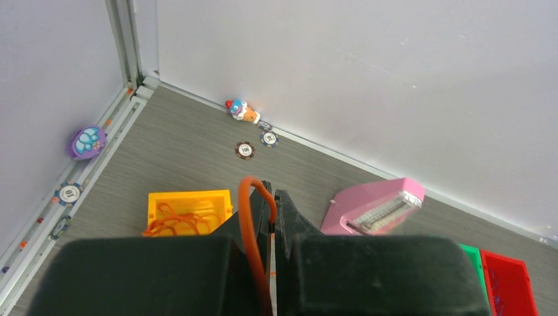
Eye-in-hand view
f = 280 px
Please tell me the depth of the spot at pixel (429, 216) as seen from the camera. Answer in a sentence. The estimated depth of the spot at pixel (429, 216) from the camera is 26.2 in.
Given the spot at pixel (370, 129) and the spot at pixel (408, 17), return the one closer to the camera. Answer in a sentence. Comparing how far the spot at pixel (370, 129) and the spot at pixel (408, 17) are from the camera, the nearer is the spot at pixel (408, 17).
Depth estimate for the spot at pixel (281, 147), please. Answer in a sentence. Relative to the camera, the spot at pixel (281, 147) sits at a depth of 24.2 in.
Which is the more distant of the spot at pixel (359, 164) and the spot at pixel (376, 89)? Answer in a sentence. Seen from the camera, of the spot at pixel (359, 164) and the spot at pixel (376, 89) the further one is the spot at pixel (359, 164).
How far from the spot at pixel (170, 166) is the spot at pixel (429, 216)? Answer in a sentence. The distance from the spot at pixel (429, 216) to the spot at pixel (170, 166) is 23.0 in.
Estimate the distance from the camera to the spot at pixel (170, 166). Answer in a sentence. The spot at pixel (170, 166) is at a depth of 20.5 in.
Next, the distance between the spot at pixel (370, 129) and the spot at pixel (376, 89). Reply in plain English. Straight-line distance, the spot at pixel (370, 129) to the spot at pixel (376, 89): 4.2 in.
